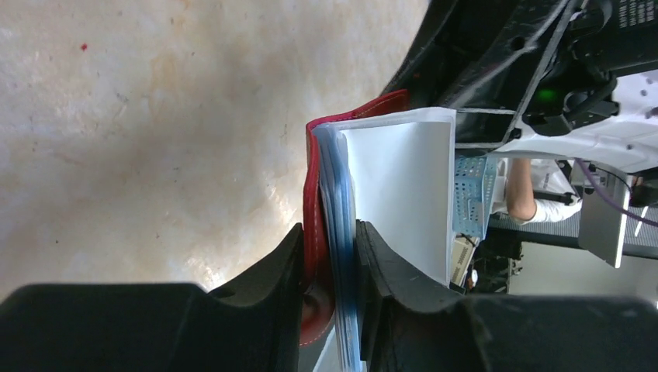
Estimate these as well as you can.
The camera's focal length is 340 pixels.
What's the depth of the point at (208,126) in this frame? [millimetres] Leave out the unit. 213
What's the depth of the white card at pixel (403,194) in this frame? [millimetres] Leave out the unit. 179
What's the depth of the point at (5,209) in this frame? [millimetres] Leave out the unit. 131
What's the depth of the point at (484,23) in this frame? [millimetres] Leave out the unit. 199
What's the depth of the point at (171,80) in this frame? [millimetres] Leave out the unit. 188
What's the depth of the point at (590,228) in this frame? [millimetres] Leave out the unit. 991
